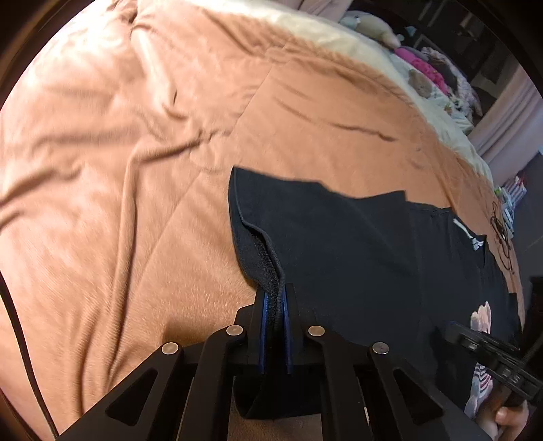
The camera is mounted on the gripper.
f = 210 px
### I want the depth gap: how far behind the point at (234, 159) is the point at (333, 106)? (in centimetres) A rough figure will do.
Roughly 12 cm.

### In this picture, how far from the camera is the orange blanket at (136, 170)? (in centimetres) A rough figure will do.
Roughly 14 cm.

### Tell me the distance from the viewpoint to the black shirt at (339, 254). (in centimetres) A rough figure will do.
Roughly 15 cm.

